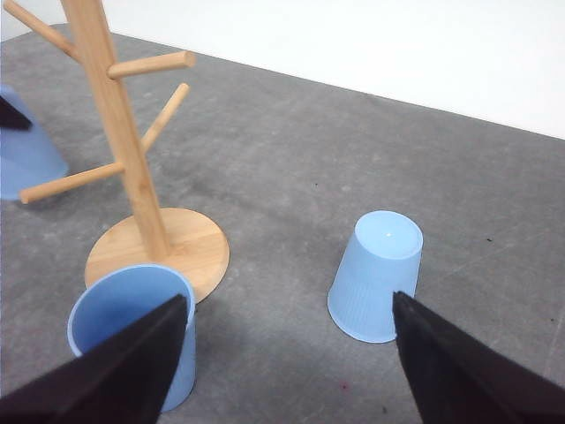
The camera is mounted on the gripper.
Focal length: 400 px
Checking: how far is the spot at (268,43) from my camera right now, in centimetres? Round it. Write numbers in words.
Seventy-seven centimetres.
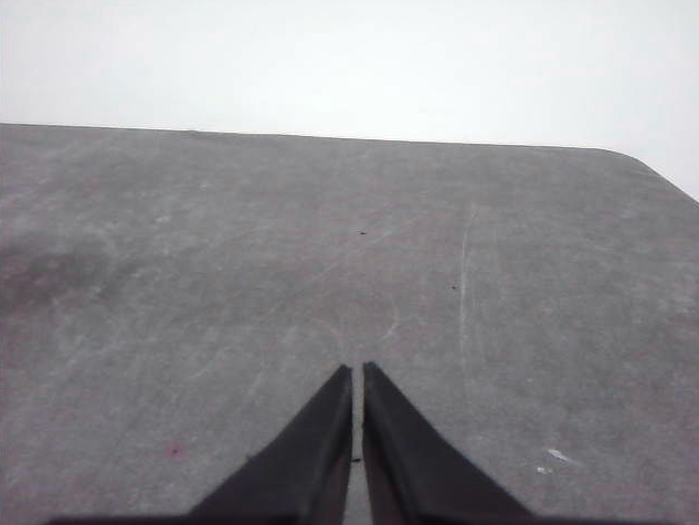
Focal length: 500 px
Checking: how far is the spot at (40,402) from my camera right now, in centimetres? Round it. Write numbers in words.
Twenty-seven centimetres.
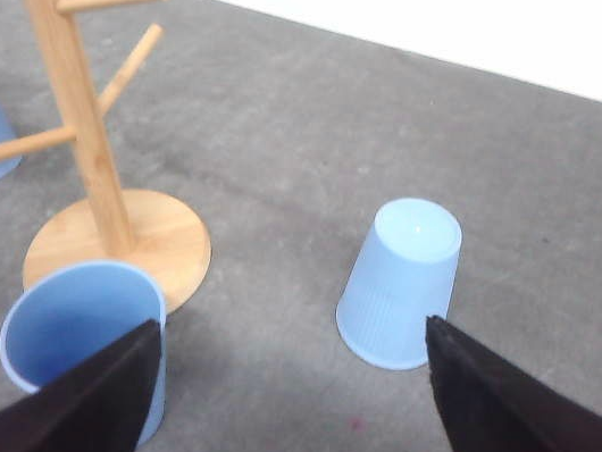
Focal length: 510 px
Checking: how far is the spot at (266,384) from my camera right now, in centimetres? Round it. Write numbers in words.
Thirty-seven centimetres.
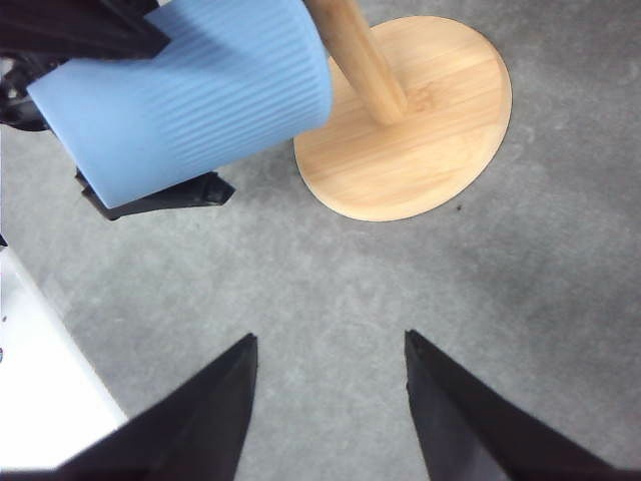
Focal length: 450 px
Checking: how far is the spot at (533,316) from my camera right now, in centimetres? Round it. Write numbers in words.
Twenty-four centimetres.
